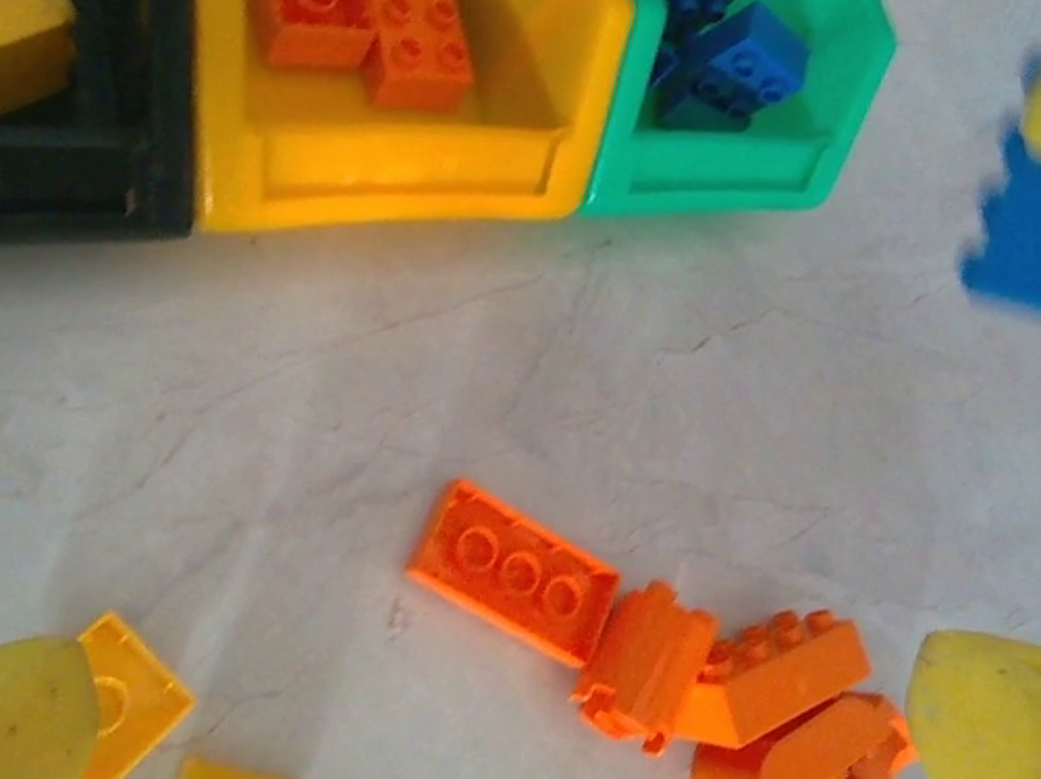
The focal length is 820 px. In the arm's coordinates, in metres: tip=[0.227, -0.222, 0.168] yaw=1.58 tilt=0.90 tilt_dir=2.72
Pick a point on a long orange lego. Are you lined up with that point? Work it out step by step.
Long orange lego: at (485, 555)
Where the gripper would land if it went straight down: (239, 666)
Error right in the picture ≈ 0.067 m
Error up in the picture ≈ 0.030 m
Picture right, in the arm's axes = (cos(yaw), sin(yaw)) = (cos(1.58), sin(1.58)) = (-0.009, 1.000)
Picture up, in the arm's axes = (-sin(yaw), cos(yaw)) = (-1.000, -0.009)
Move = error right × picture right + error up × picture up = 0.067 × (-0.009, 1.000) + 0.030 × (-1.000, -0.009) = (-0.031, 0.067) m
New position = tip + move = (0.227, -0.222) + (-0.031, 0.067) = (0.196, -0.155) m
Length of the move = √((-0.031)² + 0.067²) = 0.074 m
Lined up (within 0.02 m)? 0.074 ≥ 0.02, so no
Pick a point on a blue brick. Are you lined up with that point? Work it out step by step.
Blue brick: at (751, 46)
Where the gripper would land if it went straight down: (239, 666)
Error right in the picture ≈ 0.146 m
Error up in the picture ≈ 0.206 m
Picture right, in the arm's axes = (cos(yaw), sin(yaw)) = (cos(1.58), sin(1.58)) = (-0.009, 1.000)
Picture up, in the arm's axes = (-sin(yaw), cos(yaw)) = (-1.000, -0.009)
Move = error right × picture right + error up × picture up = 0.146 × (-0.009, 1.000) + 0.206 × (-1.000, -0.009) = (-0.207, 0.144) m
New position = tip + move = (0.227, -0.222) + (-0.207, 0.144) = (0.020, -0.078) m
Length of the move = √((-0.207)² + 0.144²) = 0.252 m
Lined up (within 0.02 m)? 0.252 ≥ 0.02, so no
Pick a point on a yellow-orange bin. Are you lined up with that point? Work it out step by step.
Yellow-orange bin: at (294, 150)
Where the gripper would land if it went straight down: (239, 666)
Error right in the picture ≈ -0.007 m (measured in the arm's xy plane; from this camera angle, the point appears right of the landing spot)
Error up in the picture ≈ 0.128 m
Picture right, in the arm's axes = (cos(yaw), sin(yaw)) = (cos(1.58), sin(1.58)) = (-0.009, 1.000)
Picture up, in the arm's axes = (-sin(yaw), cos(yaw)) = (-1.000, -0.009)
Move = error right × picture right + error up × picture up = -0.007 × (-0.009, 1.000) + 0.128 × (-1.000, -0.009) = (-0.128, -0.008) m
New position = tip + move = (0.227, -0.222) + (-0.128, -0.008) = (0.099, -0.230) m
Length of the move = √((-0.128)² + (-0.008)²) = 0.128 m
Lined up (within 0.02 m)? 0.128 ≥ 0.02, so no
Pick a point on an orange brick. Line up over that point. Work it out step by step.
Orange brick: at (780, 669)
Where the gripper would land if it went straight down: (239, 666)
Error right in the picture ≈ 0.160 m
Error up in the picture ≈ -0.003 m
Picture right, in the arm's axes = (cos(yaw), sin(yaw)) = (cos(1.58), sin(1.58)) = (-0.009, 1.000)
Picture up, in the arm's axes = (-sin(yaw), cos(yaw)) = (-1.000, -0.009)
Move = error right × picture right + error up × picture up = 0.160 × (-0.009, 1.000) + (-0.003) × (-1.000, -0.009) = (0.002, 0.160) m
New position = tip + move = (0.227, -0.222) + (0.002, 0.160) = (0.229, -0.062) m
Length of the move = √(0.002² + 0.160²) = 0.160 m
Lined up before moving (within 0.02 m)? 0.160 ≥ 0.02, so no
